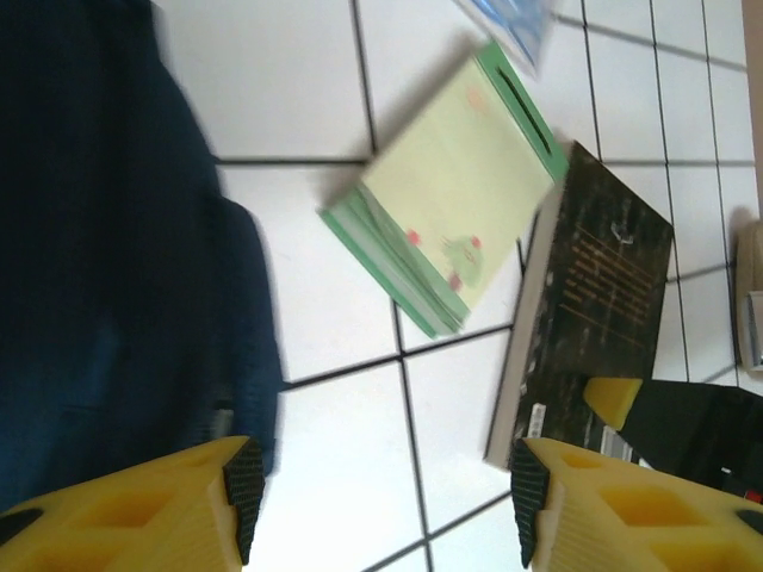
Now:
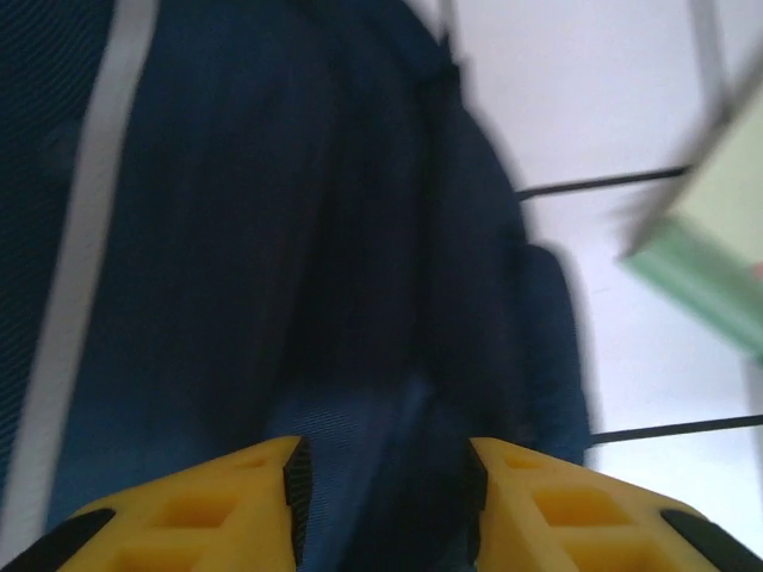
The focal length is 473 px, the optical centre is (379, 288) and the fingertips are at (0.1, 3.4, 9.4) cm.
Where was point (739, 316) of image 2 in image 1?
[393, 271]
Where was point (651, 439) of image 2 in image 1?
[323, 384]
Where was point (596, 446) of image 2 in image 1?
[281, 392]
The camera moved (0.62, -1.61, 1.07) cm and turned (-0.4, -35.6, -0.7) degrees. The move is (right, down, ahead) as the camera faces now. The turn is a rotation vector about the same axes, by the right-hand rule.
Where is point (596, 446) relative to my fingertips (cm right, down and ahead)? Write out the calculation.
In image 1: (281, 392)
Lens distortion: small
Corrected for the turn = (281, 392) rotated by (0.4, 35.6, 0.7) degrees = (587, 396)
Disparity in y = 396 - 446 = -50 px
Pixels from centre = 396 - 288 = 108 px
Depth = (focal length · move down - pixels from centre · move ahead) / disparity = (473 · (-1.61) - 108 · 1.07) / (-50) = (-761.53 - 115.56) / (-50) = -877.09 / (-50) = 17.5 cm
Right of the camera = (x - centre x) · depth / focal length = (596 - 379) · 17.5 / 473 = 8.0 cm
Down from the camera = (y - centre y) · depth / focal length = (446 - 288) · 17.5 / 473 = 5.8 cm
Offset = (right, down, depth) - fingertips = (8.0, 5.8, 17.5) - (0.1, 3.4, 9.4) = (7.9, 2.4, 8.1) cm
Between the fingers? no
